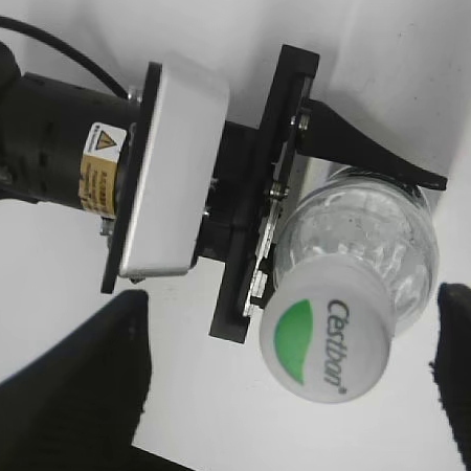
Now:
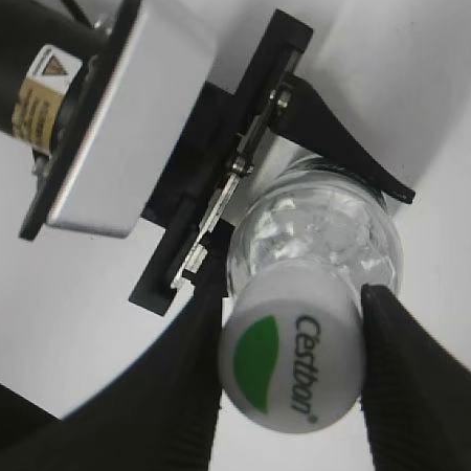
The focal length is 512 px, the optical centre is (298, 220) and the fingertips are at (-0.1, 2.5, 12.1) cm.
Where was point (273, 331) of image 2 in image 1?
[308, 314]
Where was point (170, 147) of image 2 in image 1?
[204, 185]
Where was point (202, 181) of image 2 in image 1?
[245, 211]
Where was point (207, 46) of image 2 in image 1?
[221, 92]
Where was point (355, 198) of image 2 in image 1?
[382, 195]
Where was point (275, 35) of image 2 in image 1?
[286, 67]
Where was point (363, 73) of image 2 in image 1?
[376, 82]
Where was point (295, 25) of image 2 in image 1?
[302, 55]
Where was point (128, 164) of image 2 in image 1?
[173, 208]
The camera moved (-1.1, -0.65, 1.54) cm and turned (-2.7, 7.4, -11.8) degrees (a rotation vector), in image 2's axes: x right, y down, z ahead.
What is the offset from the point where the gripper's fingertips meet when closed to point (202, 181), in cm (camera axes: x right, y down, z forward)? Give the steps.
In image 1: (245, 211)
Lens distortion: small
Without the rotation = (245, 211) rotated by (2.7, -7.4, 11.8) degrees = (183, 169)
Parallax in x = 183 - 202 = -19 px
Pixels from centre = 183 - 298 = -115 px
Depth = (focal length × move right - pixels from centre × move ahead) / parallax = (512 × (-1.1) - (-115) × 1.54) / (-19) = (-563.2 - (-177.1)) / (-19) = -386.1 / (-19) = 20.3 cm
Right of the camera = (x - centre x) × depth / focal length = (202 - 298) × 20.3 / 512 = -3.8 cm
Down from the camera = (y - centre y) × depth / focal length = (181 - 220) × 20.3 / 512 = -1.5 cm
From the fingertips = (right, down, depth) - fingertips = (-3.8, -1.5, 20.3) - (-0.1, 2.5, 12.1) = (-3.7, -4.0, 8.2) cm
Between the fingers? no
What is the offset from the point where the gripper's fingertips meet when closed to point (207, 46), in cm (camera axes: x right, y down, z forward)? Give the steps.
In image 1: (221, 92)
Lens distortion: small
Without the rotation = (221, 92) rotated by (2.7, -7.4, 11.8) degrees = (182, 42)
Parallax in x = 182 - 207 = -25 px
Pixels from centre = 182 - 298 = -116 px
Depth = (focal length × move right - pixels from centre × move ahead) / parallax = (512 × (-1.1) - (-116) × 1.54) / (-25) = (-563.2 - (-178.64)) / (-25) = -384.56 / (-25) = 15.4 cm
Right of the camera = (x - centre x) × depth / focal length = (207 - 298) × 15.4 / 512 = -2.7 cm
Down from the camera = (y - centre y) × depth / focal length = (46 - 220) × 15.4 / 512 = -5.2 cm
From the fingertips = (right, down, depth) - fingertips = (-2.7, -5.2, 15.4) - (-0.1, 2.5, 12.1) = (-2.6, -7.7, 3.3) cm
Between the fingers? no
